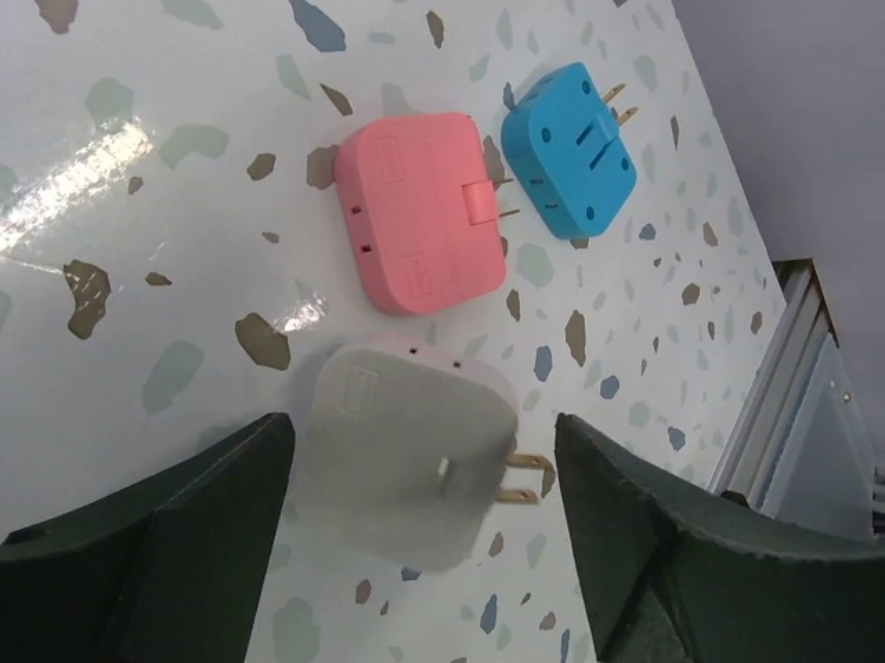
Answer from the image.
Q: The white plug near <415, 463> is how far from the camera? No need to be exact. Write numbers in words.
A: Six inches.
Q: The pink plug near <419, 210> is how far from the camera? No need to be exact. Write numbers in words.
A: Seven inches.
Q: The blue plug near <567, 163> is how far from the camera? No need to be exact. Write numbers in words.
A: Nine inches.
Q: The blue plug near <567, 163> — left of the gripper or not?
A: No.
